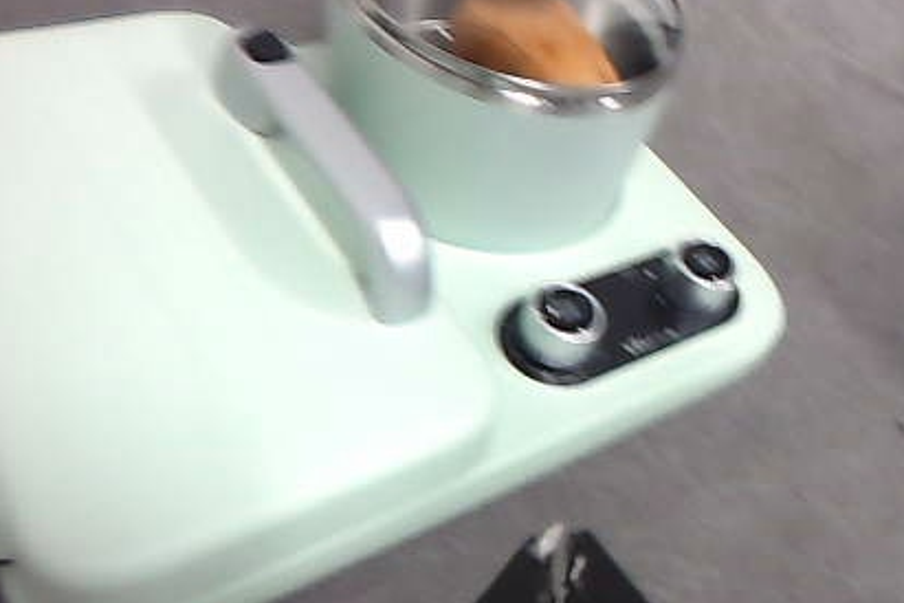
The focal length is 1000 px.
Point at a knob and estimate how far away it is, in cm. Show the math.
Location: (559, 320)
Endpoints: (529, 358), (591, 295)
Span in pixels = √((591 − 529)² + (358 − 295)²) = 88 px
True span ≈ 3.8 cm
Depth = focal length × true span / span in pixels = 1000 × 3.8 / 88 = 43.2 cm
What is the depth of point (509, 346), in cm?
41.5
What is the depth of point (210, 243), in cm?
36.9
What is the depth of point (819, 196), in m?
0.66
